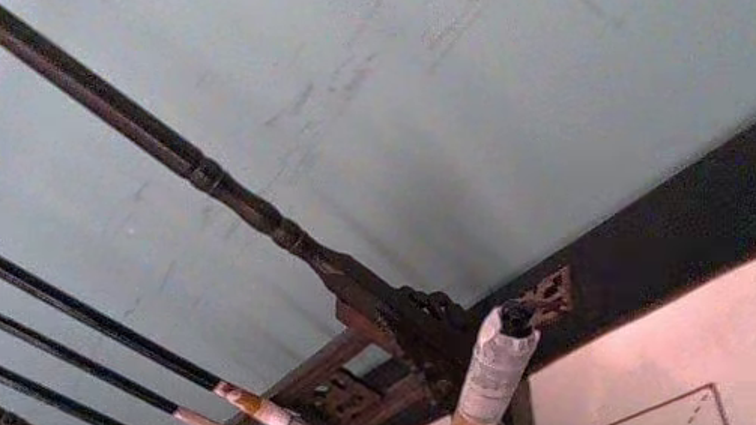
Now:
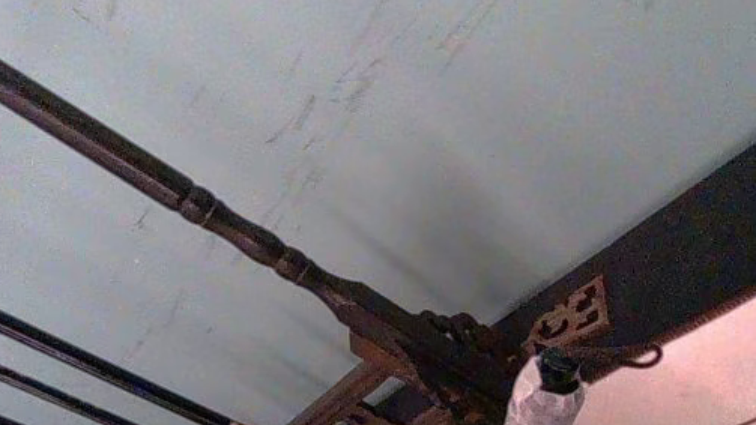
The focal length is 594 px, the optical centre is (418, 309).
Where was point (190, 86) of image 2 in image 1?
[196, 67]
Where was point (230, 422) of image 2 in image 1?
[219, 381]
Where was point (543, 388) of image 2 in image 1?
[502, 332]
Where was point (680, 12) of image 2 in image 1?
[647, 30]
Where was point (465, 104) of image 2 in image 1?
[451, 100]
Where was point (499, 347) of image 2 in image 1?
[471, 325]
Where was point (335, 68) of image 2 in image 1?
[334, 59]
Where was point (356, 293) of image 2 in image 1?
[345, 264]
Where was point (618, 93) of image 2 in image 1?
[590, 99]
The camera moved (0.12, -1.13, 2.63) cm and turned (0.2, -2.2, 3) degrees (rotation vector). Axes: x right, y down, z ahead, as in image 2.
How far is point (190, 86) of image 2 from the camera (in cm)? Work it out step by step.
Same point in image 1: (196, 67)
Lens distortion: small
With the camera's turn undone = (196, 67) rotated by (-0.2, 2.2, -3) degrees = (210, 84)
Parallax in x = 210 − 190 = 20 px
Pixels from centre = 210 − 418 = -208 px
Depth = (focal length × move right − pixels from centre × move ahead) / parallax = (594 × 0.12 − (-208) × 2.63) / 20 = (71.28 − (-547.04)) / 20 = 618.32 / 20 = 30.9 cm
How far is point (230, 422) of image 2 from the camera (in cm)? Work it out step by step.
Same point in image 1: (219, 381)
Lens distortion: small
With the camera's turn undone = (219, 381) rotated by (-0.2, 2.2, -3) degrees = (248, 392)
Parallax in y = 392 − 422 = -30 px
Pixels from centre = 392 − 309 = 83 px
Depth = (focal length × move down − pixels from centre × move ahead) / parallax = (594 × (-1.13) − 83 × 2.63) / (-30) = (-671.22 − 218.29) / (-30) = -889.51 / (-30) = 29.7 cm
